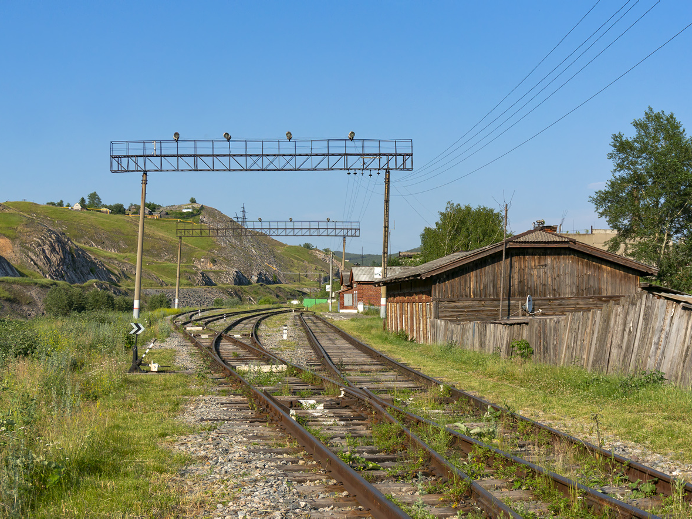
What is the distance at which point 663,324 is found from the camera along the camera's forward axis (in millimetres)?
10851

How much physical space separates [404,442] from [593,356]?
739 cm

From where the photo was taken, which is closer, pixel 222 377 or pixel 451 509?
pixel 451 509

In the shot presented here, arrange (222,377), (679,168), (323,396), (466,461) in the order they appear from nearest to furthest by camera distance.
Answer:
1. (466,461)
2. (323,396)
3. (222,377)
4. (679,168)

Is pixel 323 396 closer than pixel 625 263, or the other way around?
pixel 323 396

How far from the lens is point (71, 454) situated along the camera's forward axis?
6.33 meters

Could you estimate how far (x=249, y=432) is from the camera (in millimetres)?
8247

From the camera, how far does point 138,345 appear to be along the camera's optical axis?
72.1ft

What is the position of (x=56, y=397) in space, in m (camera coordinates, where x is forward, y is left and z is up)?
(9.60, 5.00, -2.38)

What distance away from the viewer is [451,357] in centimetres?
1689

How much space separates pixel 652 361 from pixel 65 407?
1079cm

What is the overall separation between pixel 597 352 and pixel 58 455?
1087 cm

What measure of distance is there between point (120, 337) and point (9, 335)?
3208 millimetres

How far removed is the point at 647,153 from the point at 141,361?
4177cm

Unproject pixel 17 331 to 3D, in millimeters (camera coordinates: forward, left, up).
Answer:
(17852, 10561, -2312)

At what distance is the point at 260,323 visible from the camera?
3705 cm

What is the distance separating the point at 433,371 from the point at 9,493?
11.2 m

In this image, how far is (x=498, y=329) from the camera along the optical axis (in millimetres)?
15773

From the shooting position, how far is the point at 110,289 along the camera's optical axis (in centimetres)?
7293

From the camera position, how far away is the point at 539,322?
47.3ft

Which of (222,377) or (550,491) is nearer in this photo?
(550,491)

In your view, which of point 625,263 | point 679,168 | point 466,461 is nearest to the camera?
point 466,461

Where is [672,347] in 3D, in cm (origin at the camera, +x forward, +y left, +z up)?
(1062, -627, -170)
